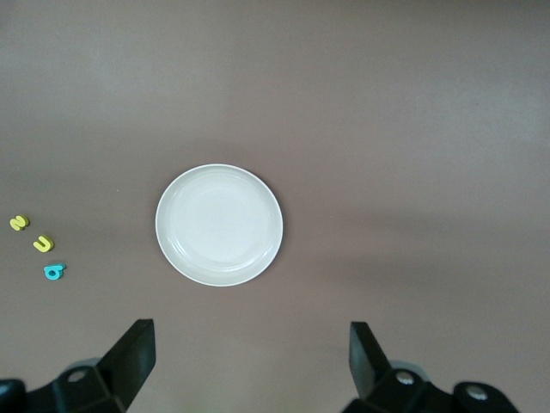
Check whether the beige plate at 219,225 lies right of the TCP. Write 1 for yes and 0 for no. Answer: 0
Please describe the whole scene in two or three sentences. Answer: A round white plate rests on a plain greyish-brown surface. To its left are three small letter-shaped pieces, two yellow and one blue. Two black gripper fingers extend into view from the bottom corners, and neither is holding anything in view.
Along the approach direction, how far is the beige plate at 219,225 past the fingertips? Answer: 14.9 in
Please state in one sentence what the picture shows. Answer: The picture shows a white plate and three small, colourful letter-shaped pieces on a plain surface, with two dark gripper fingers visible at the bottom edge.
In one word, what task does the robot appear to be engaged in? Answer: Unclear
